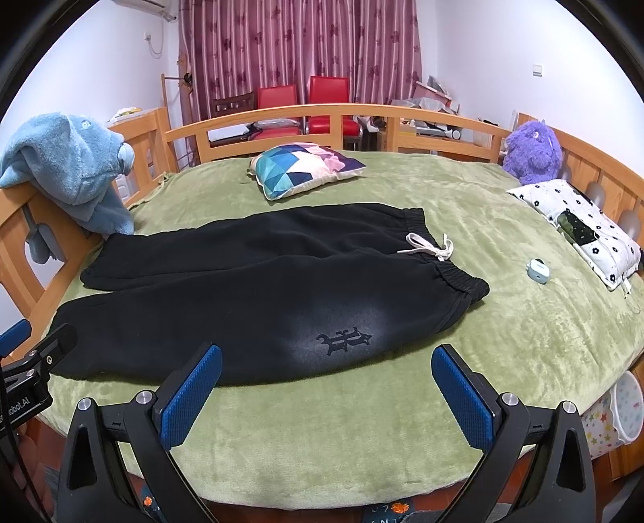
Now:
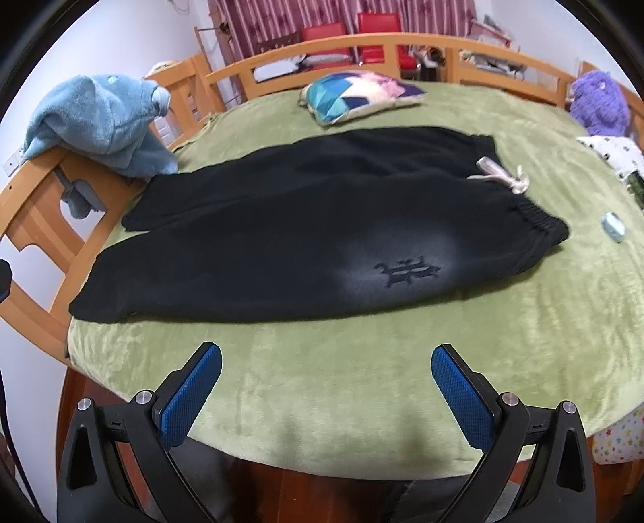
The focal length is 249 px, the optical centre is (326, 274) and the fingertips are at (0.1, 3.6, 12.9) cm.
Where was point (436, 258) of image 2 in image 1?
[367, 327]
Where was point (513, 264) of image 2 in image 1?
[435, 325]
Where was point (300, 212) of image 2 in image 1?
[253, 289]
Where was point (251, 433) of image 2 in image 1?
[227, 478]
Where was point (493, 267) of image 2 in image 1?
[417, 329]
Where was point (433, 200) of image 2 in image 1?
[365, 277]
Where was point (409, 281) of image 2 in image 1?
[345, 348]
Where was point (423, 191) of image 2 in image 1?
[357, 270]
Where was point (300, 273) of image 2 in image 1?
[255, 344]
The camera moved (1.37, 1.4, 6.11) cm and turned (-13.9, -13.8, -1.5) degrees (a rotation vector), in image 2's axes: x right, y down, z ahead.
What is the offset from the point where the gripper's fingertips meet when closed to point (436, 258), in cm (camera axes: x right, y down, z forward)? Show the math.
In image 1: (367, 327)
Lens distortion: too large to triangulate
Estimated depth ≈ 27.7 cm
Right of the camera ≈ 13.0 cm
Down from the camera ≈ -2.0 cm
From the fingertips = (right, down, depth) - fingertips = (13.0, -2.0, 27.7) - (0.1, 3.6, 12.9) = (12.9, -5.6, 14.8) cm
Between the fingers? no
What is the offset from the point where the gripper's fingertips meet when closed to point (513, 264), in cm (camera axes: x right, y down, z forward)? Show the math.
In image 1: (435, 325)
Lens distortion: too large to triangulate
Estimated depth ≈ 22.9 cm
Right of the camera ≈ 21.7 cm
Down from the camera ≈ -1.2 cm
From the fingertips = (right, down, depth) - fingertips = (21.7, -1.2, 22.9) - (0.1, 3.6, 12.9) = (21.6, -4.8, 10.0) cm
Between the fingers? no
